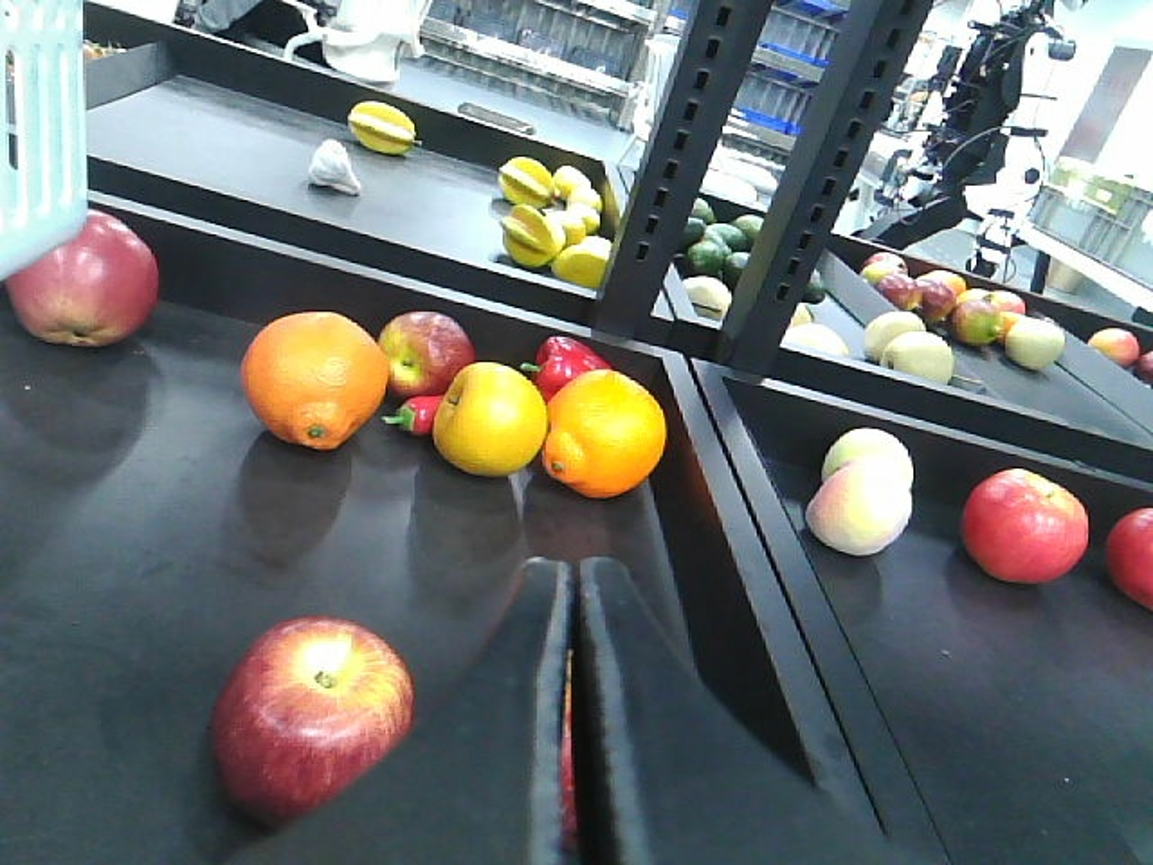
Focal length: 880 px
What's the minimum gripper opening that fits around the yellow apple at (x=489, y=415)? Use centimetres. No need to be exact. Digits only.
8
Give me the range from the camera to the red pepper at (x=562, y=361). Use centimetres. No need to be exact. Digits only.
74
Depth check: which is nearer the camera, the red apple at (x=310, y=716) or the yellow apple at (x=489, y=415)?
red apple
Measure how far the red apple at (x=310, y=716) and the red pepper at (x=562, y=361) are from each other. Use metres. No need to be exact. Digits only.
0.44
